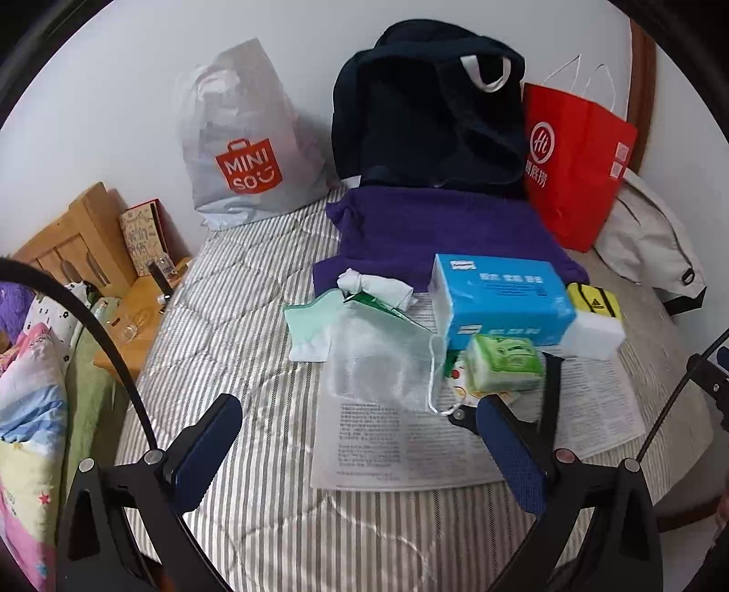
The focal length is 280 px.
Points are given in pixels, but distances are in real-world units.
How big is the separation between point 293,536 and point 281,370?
6.39 inches

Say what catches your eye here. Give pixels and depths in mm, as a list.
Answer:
- wooden nightstand [144,309]: 579 mm

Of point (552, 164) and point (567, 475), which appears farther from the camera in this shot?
point (552, 164)

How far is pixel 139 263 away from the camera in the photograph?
64.4 centimetres

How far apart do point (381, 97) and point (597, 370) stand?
54.0cm

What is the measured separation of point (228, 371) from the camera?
0.273 metres

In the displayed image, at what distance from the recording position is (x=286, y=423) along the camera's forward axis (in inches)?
9.33

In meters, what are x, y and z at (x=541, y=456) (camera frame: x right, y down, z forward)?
(0.055, 0.042, 0.064)

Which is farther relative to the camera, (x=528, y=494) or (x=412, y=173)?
(x=412, y=173)

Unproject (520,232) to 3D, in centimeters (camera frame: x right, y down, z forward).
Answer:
(27.5, -14.4, 40.9)

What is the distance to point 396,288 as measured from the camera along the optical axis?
283 millimetres

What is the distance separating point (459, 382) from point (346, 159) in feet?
1.396

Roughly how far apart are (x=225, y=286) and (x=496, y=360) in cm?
34.8

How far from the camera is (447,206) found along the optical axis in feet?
1.471

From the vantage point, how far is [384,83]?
360 mm

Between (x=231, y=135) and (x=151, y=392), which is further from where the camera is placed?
(x=231, y=135)

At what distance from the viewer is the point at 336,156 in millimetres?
456

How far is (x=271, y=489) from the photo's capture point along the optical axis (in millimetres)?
197
